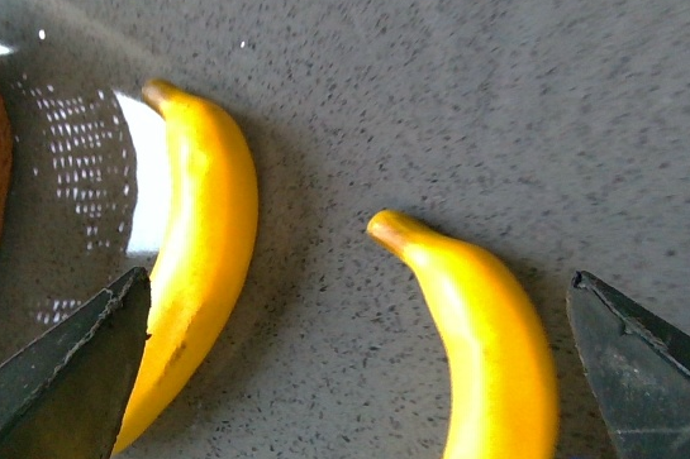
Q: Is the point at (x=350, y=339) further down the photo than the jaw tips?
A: yep
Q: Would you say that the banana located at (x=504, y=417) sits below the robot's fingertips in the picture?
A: yep
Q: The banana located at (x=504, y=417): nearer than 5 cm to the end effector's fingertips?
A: nope
